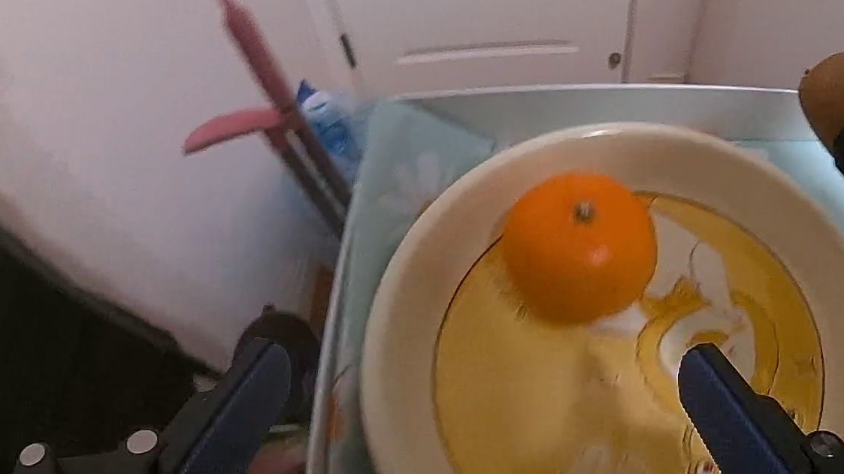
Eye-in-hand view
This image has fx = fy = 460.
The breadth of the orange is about 0.055 m.
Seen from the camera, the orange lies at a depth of 0.150 m.
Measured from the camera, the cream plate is 0.148 m away.
